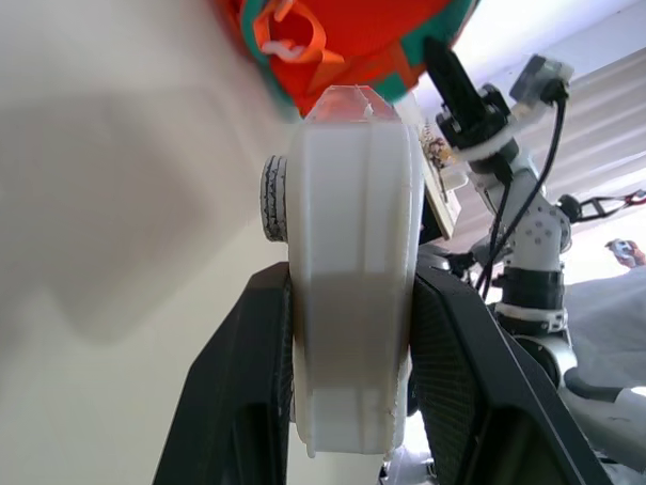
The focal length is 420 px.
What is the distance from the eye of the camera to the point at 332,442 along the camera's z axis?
0.10m

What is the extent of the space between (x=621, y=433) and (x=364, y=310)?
0.42 metres

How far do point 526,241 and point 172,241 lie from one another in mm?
347

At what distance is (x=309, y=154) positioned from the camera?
0.264 feet

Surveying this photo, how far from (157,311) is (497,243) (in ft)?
1.17

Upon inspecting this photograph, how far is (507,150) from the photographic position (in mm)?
385

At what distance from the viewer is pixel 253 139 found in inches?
10.71

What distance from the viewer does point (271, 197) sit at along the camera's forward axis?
99 millimetres

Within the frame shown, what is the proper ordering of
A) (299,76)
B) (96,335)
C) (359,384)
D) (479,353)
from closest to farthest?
(479,353) < (359,384) < (96,335) < (299,76)

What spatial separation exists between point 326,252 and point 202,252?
13.0 centimetres

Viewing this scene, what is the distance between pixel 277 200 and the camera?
0.10 m

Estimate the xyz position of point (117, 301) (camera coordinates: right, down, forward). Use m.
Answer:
(-0.075, 0.022, 0.152)

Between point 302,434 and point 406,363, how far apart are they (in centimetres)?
3.4

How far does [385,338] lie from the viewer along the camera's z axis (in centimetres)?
8.8

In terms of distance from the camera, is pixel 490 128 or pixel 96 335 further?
pixel 490 128

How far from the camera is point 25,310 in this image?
0.409 feet

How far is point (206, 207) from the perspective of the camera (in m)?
0.21

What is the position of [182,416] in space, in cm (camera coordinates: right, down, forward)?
(-2.1, 2.6, 6.2)

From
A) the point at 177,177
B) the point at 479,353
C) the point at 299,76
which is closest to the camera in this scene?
the point at 479,353

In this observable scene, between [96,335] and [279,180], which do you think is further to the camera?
[96,335]

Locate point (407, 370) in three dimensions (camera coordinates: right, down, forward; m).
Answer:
(0.019, 0.029, 0.095)

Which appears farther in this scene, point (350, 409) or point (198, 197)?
point (198, 197)
